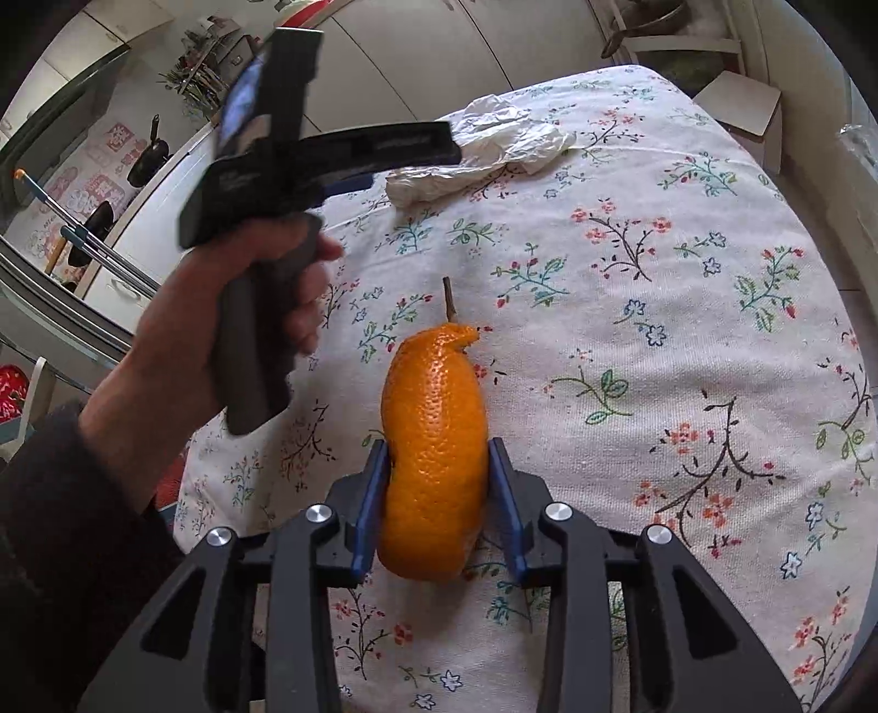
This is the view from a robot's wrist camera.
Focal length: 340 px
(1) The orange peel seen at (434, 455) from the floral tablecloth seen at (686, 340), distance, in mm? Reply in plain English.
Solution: Best guess: 103 mm.
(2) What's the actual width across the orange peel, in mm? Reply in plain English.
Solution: I'd estimate 34 mm.
